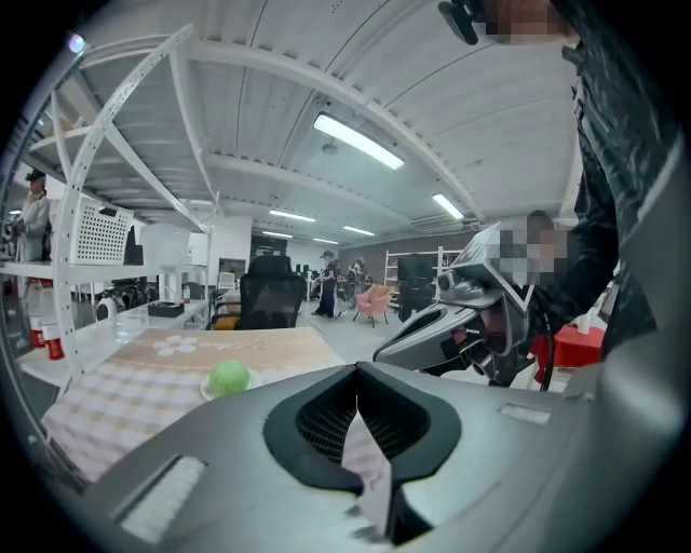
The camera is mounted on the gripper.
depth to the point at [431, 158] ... 1.78 meters
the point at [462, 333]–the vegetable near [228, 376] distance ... 0.44 meters
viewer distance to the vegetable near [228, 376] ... 0.28 meters
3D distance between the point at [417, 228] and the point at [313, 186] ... 3.16 meters
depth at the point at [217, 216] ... 4.52 meters
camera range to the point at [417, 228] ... 4.51 meters
